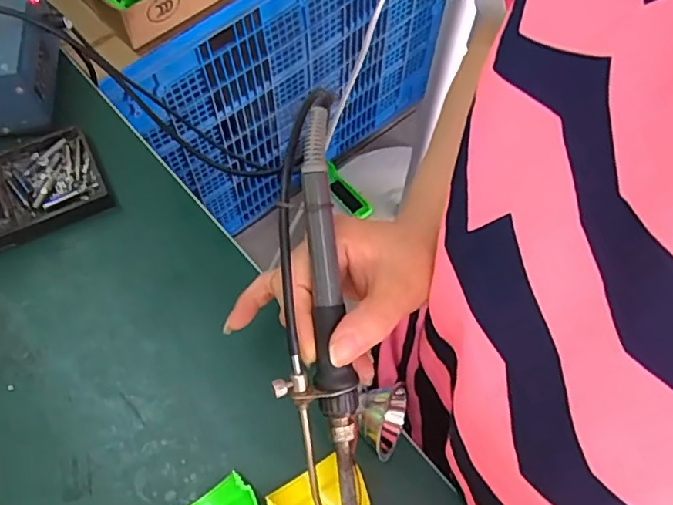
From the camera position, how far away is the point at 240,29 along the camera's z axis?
80.5cm

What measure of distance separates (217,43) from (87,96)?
14.79 inches

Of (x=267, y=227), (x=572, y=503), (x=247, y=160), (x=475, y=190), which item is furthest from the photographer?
(x=267, y=227)

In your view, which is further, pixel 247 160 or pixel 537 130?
pixel 247 160

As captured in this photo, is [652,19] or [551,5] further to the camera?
[551,5]

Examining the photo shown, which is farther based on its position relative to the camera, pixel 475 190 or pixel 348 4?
pixel 348 4

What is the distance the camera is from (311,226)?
272mm

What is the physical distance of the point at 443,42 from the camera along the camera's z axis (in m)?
0.778

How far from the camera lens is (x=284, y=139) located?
1.107 meters

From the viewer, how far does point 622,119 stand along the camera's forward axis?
0.218 meters

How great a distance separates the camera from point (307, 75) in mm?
1007

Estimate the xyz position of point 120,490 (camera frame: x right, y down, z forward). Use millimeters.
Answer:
(-126, 139, 329)

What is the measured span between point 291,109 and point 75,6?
39.6 centimetres

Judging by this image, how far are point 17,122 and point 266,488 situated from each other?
0.325m

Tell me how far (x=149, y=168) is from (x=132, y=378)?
0.161 meters

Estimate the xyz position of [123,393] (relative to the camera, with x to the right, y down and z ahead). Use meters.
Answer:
(-0.134, 0.088, 0.352)

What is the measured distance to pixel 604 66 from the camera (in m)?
0.225

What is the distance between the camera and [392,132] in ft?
4.490

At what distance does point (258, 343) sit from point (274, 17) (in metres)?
0.629

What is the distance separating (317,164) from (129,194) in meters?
0.210

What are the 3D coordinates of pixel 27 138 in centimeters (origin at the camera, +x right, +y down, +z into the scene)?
(-24.7, -9.1, 43.8)

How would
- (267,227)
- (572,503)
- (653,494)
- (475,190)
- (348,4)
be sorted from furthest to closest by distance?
(267,227) → (348,4) → (475,190) → (572,503) → (653,494)

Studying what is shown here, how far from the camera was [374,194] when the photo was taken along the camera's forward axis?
1.238 metres
